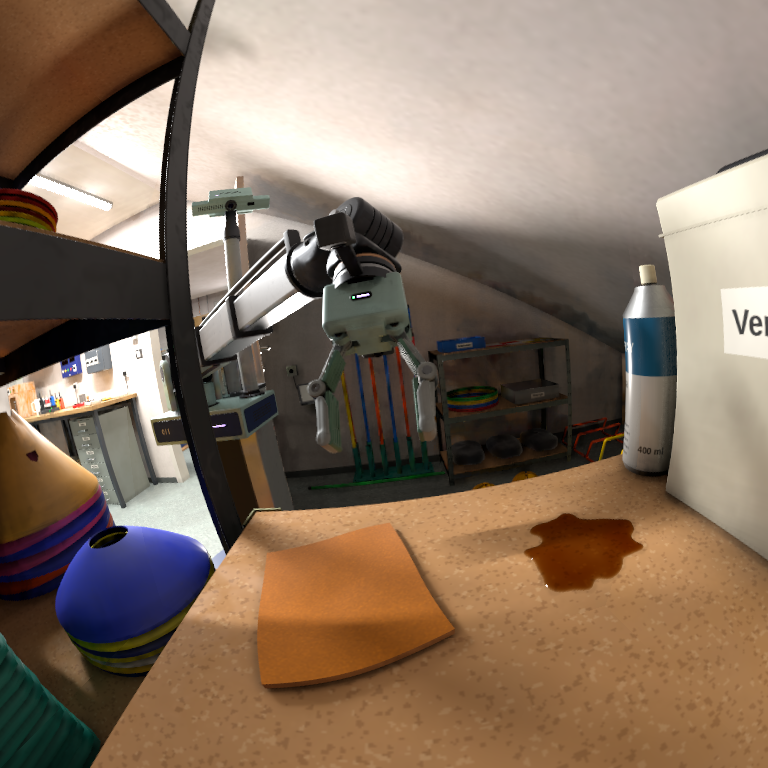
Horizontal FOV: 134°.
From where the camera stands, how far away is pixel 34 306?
98 mm

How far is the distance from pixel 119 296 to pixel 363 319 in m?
0.192

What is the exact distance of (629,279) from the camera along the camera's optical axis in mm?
1061

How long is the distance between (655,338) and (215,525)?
18.01 inches

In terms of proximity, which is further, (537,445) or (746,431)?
(537,445)

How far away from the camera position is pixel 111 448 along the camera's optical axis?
2.084 metres

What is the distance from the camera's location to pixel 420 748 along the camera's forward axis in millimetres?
69

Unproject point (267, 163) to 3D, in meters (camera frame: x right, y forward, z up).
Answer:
(-0.544, 1.223, 1.029)

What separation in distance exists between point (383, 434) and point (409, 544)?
2.259 meters

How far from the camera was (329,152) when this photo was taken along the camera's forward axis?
1014 mm

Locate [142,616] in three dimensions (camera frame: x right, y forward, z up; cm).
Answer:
(-18.8, 16.0, -18.1)

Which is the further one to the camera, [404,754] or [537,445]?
[537,445]

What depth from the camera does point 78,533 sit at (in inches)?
10.54

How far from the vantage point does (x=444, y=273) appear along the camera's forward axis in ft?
7.456

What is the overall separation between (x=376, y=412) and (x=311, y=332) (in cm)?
75.5

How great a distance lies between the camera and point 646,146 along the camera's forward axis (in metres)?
0.403

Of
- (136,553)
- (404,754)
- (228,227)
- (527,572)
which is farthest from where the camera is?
(228,227)

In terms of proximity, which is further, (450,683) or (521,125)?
(521,125)

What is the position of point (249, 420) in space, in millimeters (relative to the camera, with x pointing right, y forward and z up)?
(-379, 867, -103)

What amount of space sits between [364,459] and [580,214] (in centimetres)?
216.4

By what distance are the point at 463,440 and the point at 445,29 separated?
2.440 metres

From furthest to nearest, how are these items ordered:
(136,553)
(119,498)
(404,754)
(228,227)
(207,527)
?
(119,498) → (207,527) → (228,227) → (136,553) → (404,754)

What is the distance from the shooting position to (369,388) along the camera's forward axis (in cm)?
240.9
